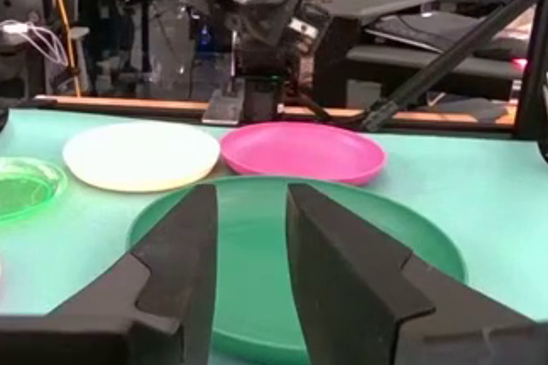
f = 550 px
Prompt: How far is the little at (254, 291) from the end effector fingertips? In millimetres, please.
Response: 318

